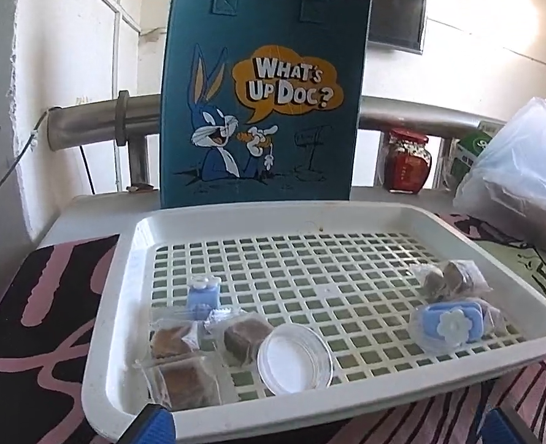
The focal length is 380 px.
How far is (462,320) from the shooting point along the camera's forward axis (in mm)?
199

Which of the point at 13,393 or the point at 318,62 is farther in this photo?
the point at 318,62

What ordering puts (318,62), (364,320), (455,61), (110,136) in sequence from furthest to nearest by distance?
(455,61) → (110,136) → (318,62) → (364,320)

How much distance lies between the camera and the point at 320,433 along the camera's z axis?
6.77 inches

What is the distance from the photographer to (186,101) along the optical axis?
1.445ft

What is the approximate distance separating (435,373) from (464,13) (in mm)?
2063

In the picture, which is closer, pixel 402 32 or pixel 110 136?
pixel 110 136

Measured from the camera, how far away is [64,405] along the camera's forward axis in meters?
0.177

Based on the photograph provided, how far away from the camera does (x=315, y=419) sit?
0.144 meters

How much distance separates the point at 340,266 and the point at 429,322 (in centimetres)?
11.5

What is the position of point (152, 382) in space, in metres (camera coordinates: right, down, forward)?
(-0.061, 0.074, 0.164)

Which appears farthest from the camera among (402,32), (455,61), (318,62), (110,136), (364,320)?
(455,61)

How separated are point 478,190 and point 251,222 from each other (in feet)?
1.081

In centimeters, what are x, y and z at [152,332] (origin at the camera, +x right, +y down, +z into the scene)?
(-8.0, 6.8, 22.9)

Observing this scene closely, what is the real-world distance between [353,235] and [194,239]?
160mm

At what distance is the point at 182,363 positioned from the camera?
175 millimetres

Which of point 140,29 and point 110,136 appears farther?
point 140,29

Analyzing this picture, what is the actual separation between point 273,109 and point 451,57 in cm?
164.8

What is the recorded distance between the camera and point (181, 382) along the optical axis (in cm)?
16.6

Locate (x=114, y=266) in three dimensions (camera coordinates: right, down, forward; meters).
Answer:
(-0.117, 0.028, 0.260)

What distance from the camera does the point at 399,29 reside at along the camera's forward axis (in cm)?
150.2

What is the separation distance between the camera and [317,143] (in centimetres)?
49.7

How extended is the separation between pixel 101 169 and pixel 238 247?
0.585 metres
